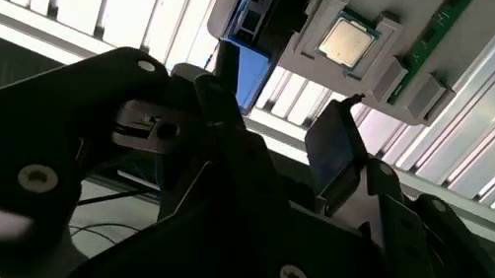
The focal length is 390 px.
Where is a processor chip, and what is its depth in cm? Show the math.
Location: (348, 39)
Edges: (332, 60), (359, 24)
Span in pixels = √((359 - 332)² + (60 - 24)²) = 45 px
Physical span ≈ 3.4 cm
Depth = focal length · physical span / span in pixels = 390 · 3.4 / 45 = 29.5 cm
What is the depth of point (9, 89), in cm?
7.8
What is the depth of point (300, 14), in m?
0.154
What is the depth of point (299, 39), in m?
0.305
